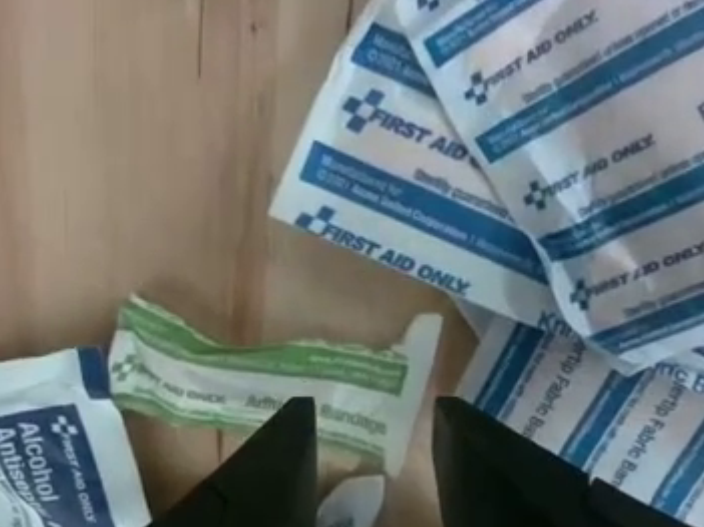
The gripper's remaining advance to be level with the greenish packet located at (x=261, y=373) is 0.9 centimetres.
Relative to the jaws, the side-to-side position of the greenish packet located at (x=261, y=373) is 2.2 centimetres to the left.
For the arm to point straight at the greenish packet located at (x=261, y=373), its up/down shift in the gripper's own frame is 0.6 centimetres up.
